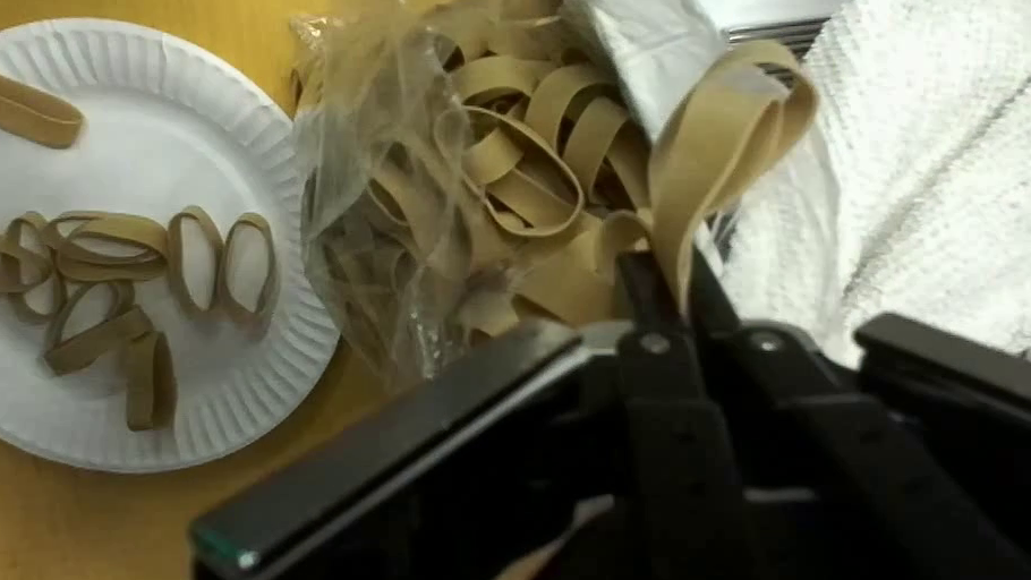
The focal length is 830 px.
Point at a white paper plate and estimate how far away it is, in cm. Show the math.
Location: (185, 144)
Opposite edges: (41, 21), (141, 471)
Size in pixels = √((141 − 41)² + (471 − 21)²) = 461 px
Actual size ≈ 22.7 cm
Depth = focal length × actual size / size in pixels = 830 × 22.7 / 461 = 40.9 cm
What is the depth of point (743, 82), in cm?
16.6
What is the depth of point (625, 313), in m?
0.156
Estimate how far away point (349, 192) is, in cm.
26.9
